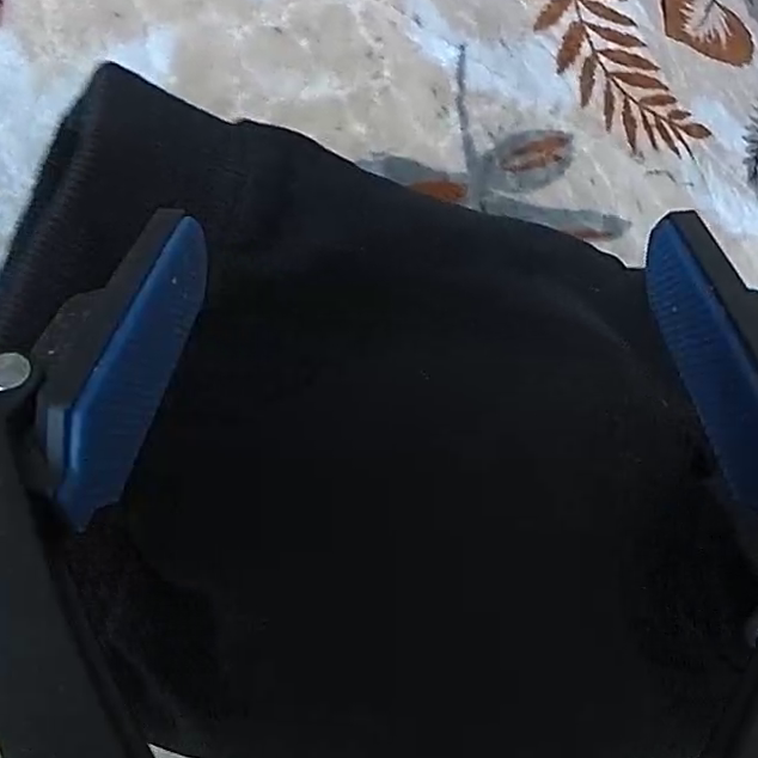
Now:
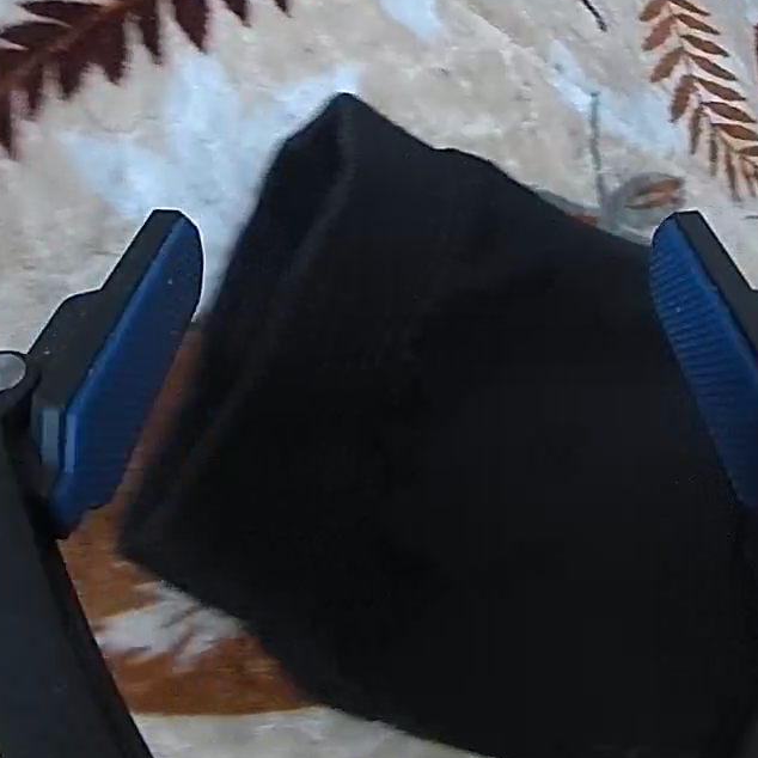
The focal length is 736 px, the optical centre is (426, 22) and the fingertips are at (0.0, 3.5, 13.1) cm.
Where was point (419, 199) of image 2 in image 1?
[186, 180]
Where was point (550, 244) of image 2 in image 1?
[367, 225]
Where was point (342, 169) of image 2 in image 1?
[78, 151]
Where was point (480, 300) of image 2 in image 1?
[268, 295]
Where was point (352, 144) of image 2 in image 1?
[95, 121]
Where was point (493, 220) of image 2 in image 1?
[284, 202]
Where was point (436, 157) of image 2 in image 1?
[220, 130]
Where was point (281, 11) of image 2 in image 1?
out of view
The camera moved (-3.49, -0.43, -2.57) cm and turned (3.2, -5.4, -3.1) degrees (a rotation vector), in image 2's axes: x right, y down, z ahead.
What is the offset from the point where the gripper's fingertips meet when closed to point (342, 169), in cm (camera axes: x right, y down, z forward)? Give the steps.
In image 1: (78, 151)
Lens distortion: too large to triangulate
Depth ≈ 15.8 cm
Right of the camera = (x - centre x) × depth / focal length = (342 - 426) × 15.8 / 736 = -1.8 cm
Down from the camera = (y - centre y) × depth / focal length = (169 - 22) × 15.8 / 736 = 3.2 cm
Offset = (right, down, depth) - fingertips = (-1.8, 3.2, 15.8) - (0.0, 3.5, 13.1) = (-1.8, -0.3, 2.7) cm
Between the fingers? no
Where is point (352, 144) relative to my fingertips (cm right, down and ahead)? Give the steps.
In image 1: (95, 121)
Lens distortion: too large to triangulate
Depth ≈ 16.3 cm
Right of the camera = (x - centre x) × depth / focal length = (352 - 426) × 16.3 / 736 = -1.6 cm
Down from the camera = (y - centre y) × depth / focal length = (144 - 22) × 16.3 / 736 = 2.7 cm
Offset = (right, down, depth) - fingertips = (-1.6, 2.7, 16.3) - (0.0, 3.5, 13.1) = (-1.6, -0.8, 3.2) cm
Between the fingers? no
